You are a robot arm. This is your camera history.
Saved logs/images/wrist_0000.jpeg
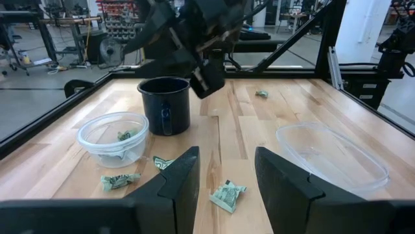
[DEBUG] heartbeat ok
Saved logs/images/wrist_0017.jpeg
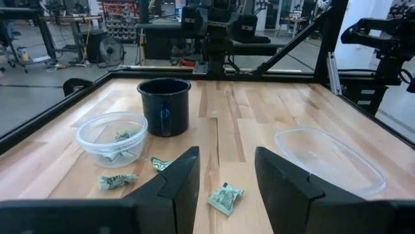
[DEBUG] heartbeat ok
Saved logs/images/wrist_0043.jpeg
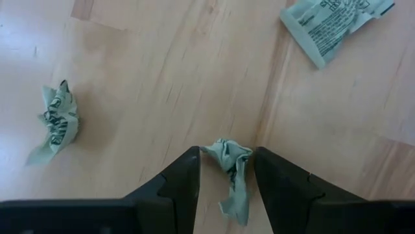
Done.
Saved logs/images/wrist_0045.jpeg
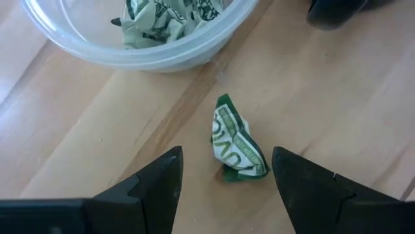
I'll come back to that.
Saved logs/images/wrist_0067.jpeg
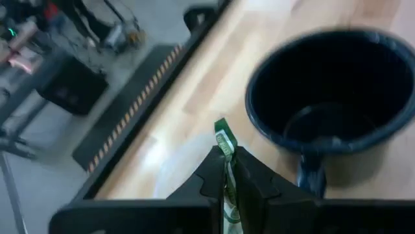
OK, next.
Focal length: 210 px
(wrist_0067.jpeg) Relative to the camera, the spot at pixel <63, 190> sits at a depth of 187 cm.
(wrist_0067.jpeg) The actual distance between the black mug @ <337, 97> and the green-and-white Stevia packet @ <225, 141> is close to 15 cm.
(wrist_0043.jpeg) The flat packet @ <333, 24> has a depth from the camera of 11 cm.
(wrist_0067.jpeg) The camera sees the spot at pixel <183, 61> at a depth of 39 cm.
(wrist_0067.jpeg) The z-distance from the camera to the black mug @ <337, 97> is 20 cm.
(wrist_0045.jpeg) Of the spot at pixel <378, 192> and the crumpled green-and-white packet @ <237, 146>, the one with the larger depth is the crumpled green-and-white packet @ <237, 146>.
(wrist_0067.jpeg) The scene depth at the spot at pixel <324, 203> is 4 cm.
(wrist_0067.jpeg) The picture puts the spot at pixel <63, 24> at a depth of 309 cm.
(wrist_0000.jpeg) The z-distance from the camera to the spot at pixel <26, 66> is 326 cm.
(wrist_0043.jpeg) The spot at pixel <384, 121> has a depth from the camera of 11 cm.
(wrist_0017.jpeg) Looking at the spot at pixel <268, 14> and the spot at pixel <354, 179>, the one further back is the spot at pixel <268, 14>.
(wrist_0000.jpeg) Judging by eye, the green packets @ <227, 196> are 28 cm from the camera.
